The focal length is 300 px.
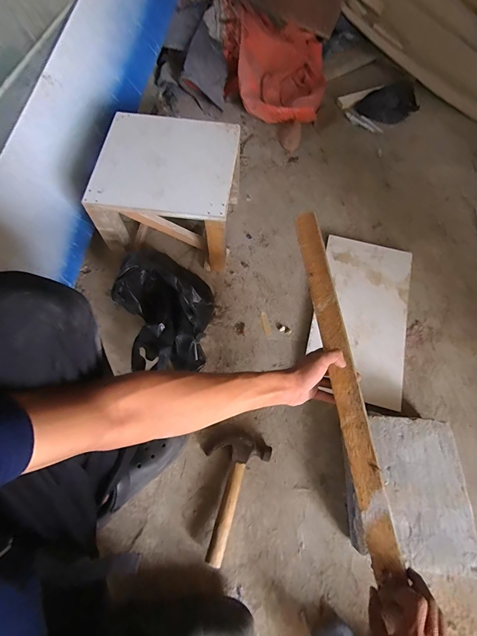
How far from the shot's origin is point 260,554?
56.0 cm

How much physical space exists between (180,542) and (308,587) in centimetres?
24.4

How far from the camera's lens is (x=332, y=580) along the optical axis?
0.544 m

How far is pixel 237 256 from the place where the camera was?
2.640ft

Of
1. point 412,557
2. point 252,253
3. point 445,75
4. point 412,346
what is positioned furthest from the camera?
point 445,75

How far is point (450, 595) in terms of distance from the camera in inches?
21.23

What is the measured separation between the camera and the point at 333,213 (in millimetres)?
874

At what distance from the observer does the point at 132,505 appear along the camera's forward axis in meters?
0.584

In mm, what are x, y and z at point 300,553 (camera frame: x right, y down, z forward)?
(115, 440, 561)

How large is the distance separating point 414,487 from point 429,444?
86 mm

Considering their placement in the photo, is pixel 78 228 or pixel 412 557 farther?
pixel 78 228

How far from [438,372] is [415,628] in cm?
49.1

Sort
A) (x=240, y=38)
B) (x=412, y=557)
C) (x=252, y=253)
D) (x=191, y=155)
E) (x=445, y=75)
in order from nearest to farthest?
(x=412, y=557) → (x=191, y=155) → (x=252, y=253) → (x=240, y=38) → (x=445, y=75)

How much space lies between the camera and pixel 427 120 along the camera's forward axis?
1.024 meters

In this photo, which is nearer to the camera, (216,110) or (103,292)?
(103,292)

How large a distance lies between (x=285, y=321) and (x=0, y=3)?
36.80 inches

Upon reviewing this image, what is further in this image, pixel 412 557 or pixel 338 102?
pixel 338 102

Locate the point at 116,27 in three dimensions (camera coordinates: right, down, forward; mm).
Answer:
(-346, -822, 847)

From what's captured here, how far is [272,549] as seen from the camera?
56.2 centimetres

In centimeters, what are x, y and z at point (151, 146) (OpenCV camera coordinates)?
(-18.4, -36.4, 63.5)

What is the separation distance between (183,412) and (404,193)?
92.4 cm

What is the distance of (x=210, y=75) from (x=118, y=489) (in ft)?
4.014

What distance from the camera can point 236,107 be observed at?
3.409ft
